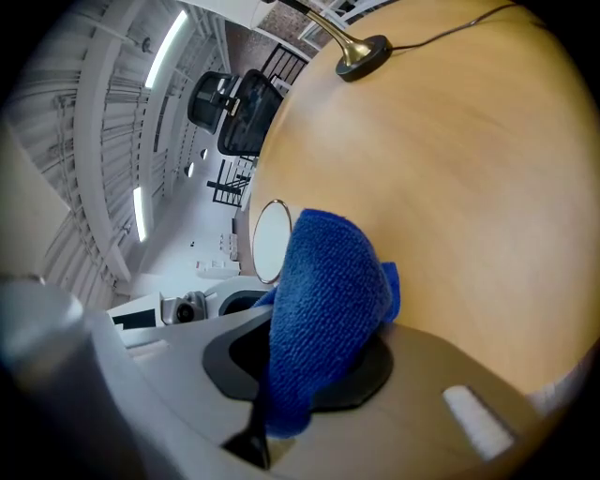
What's the depth of the spot at (311, 112) in this frame? (in m)
Answer: 0.291
What's the depth of the spot at (419, 180) in this frame? (in m)
Answer: 0.108
What's the depth of the spot at (324, 140) in this frame? (in m)
Answer: 0.235
What's the depth of the spot at (378, 115) in this frame? (in m)
Answer: 0.145
What's the depth of the spot at (281, 131) in this frame? (in m)
Answer: 0.441
What's the depth of the spot at (271, 161) in this frame? (in m)
Answer: 0.465
the depth at the spot at (320, 165)? (in m)
Answer: 0.238
Distance from the spot at (419, 180) to the spot at (324, 140)? (in m)
Answer: 0.192
